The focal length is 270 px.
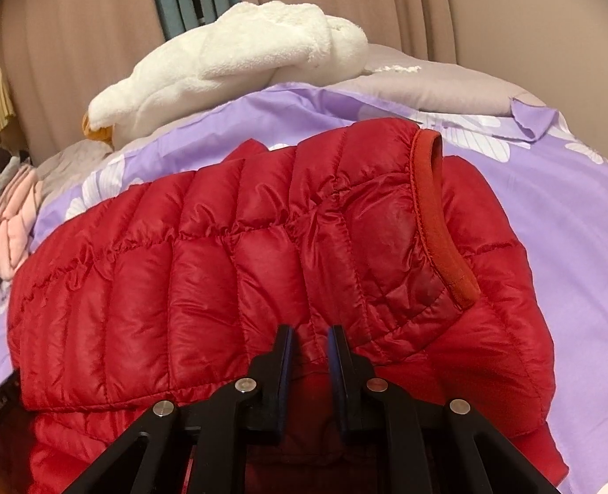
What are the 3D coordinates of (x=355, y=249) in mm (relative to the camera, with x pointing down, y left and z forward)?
(1, -22, 118)

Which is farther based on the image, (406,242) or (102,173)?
(102,173)

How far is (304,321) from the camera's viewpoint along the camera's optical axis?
0.120 meters

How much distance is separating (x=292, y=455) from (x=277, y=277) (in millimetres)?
81

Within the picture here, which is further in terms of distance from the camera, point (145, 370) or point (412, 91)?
point (412, 91)

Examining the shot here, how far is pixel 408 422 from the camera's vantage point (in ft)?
0.186

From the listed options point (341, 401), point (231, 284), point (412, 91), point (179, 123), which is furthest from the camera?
point (179, 123)

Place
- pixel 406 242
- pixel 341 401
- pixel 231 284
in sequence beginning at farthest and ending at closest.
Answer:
pixel 231 284, pixel 406 242, pixel 341 401

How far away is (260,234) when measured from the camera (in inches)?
5.66

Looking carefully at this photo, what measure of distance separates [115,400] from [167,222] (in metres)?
0.111

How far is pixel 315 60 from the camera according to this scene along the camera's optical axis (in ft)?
1.087

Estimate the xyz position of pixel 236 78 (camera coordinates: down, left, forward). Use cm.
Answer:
(-25.4, 10.2, 34.7)

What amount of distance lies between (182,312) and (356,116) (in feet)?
1.003

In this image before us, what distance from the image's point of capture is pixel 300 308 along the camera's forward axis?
0.403 feet

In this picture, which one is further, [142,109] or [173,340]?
[142,109]

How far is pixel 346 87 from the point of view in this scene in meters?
0.323

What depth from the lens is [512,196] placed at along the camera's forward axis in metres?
0.172

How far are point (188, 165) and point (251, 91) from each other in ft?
0.496

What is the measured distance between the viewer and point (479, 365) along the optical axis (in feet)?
0.266

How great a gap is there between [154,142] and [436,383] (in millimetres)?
434

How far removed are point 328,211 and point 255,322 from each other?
2.52 inches

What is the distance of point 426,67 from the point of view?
0.422 meters

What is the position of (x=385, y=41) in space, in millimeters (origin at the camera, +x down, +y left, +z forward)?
(-863, -329, 867)
